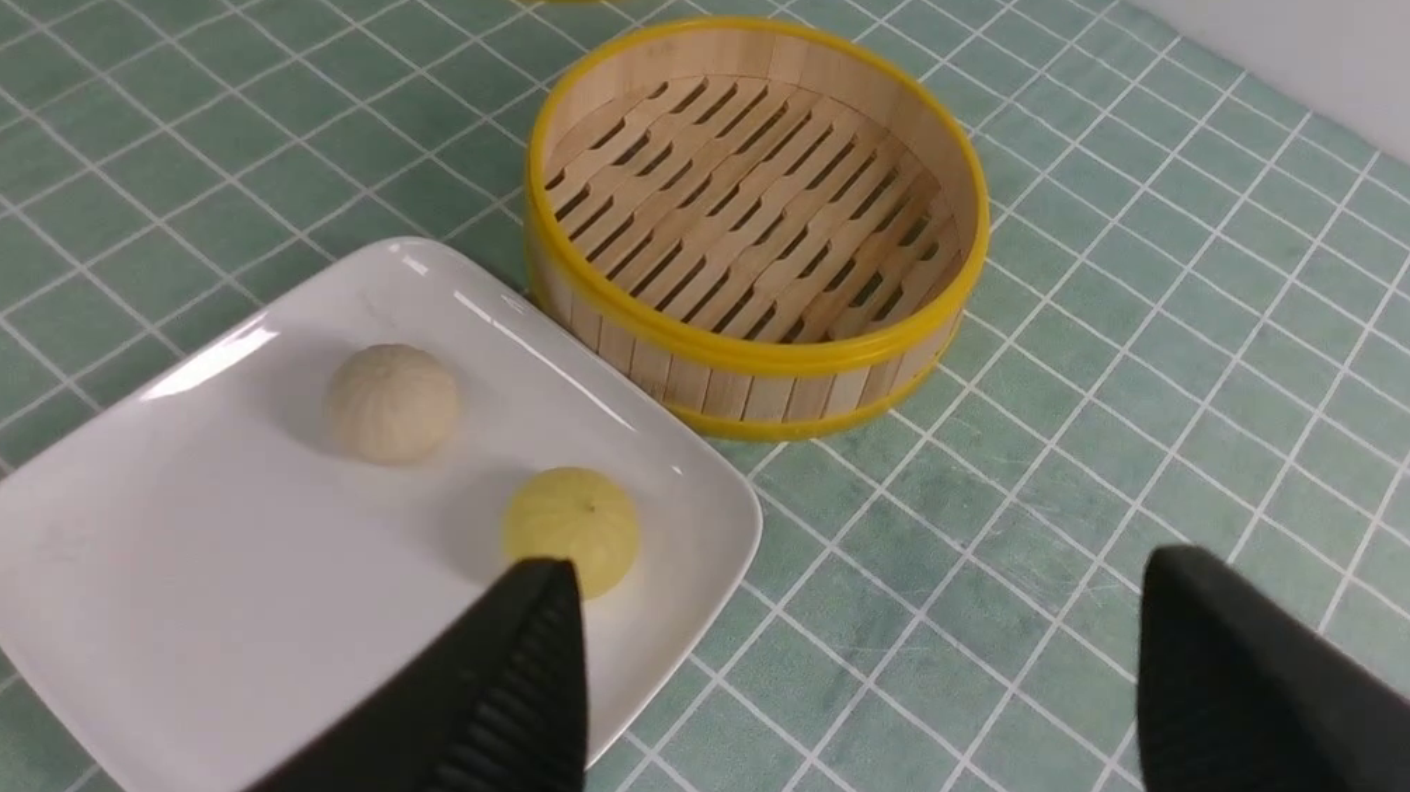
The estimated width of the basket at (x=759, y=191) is 0.225 m.
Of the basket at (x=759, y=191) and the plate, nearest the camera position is the plate.
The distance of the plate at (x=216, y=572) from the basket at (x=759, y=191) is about 0.307 m.
